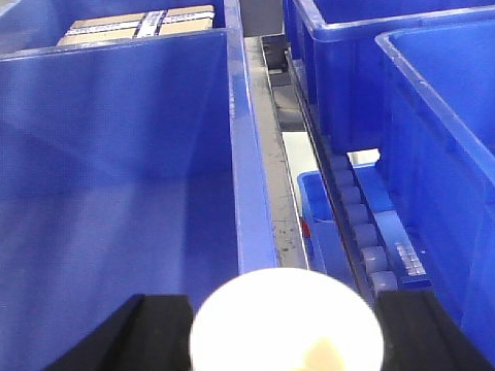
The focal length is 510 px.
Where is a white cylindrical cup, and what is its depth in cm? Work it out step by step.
Position in the image: (286, 358)
Endpoints: (191, 359), (383, 359)
Span in the image = 383 - 191 = 192 px
Physical span: about 3.3 cm
Distance from the camera = focal length * physical span / span in the image = 510 * 3.3 / 192 = 8.8 cm
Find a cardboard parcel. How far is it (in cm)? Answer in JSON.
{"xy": [142, 25], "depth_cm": 88.4}
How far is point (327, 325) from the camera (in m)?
0.096
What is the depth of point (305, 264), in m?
0.452
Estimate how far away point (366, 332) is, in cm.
9.2
